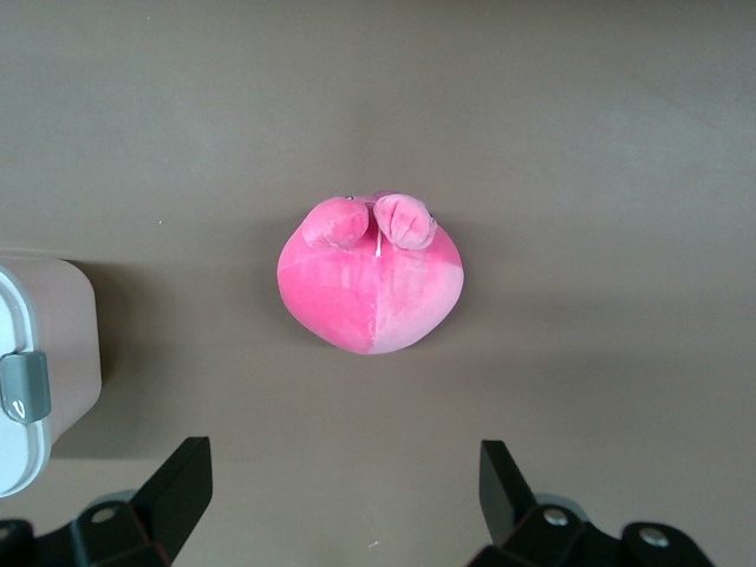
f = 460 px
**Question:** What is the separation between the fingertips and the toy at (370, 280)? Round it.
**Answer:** The toy at (370, 280) is 25 centimetres away.

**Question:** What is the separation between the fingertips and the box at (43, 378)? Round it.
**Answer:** The box at (43, 378) is 40 centimetres away.

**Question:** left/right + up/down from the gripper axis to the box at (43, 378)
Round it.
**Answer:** Move the gripper 30 centimetres left and 6 centimetres down.

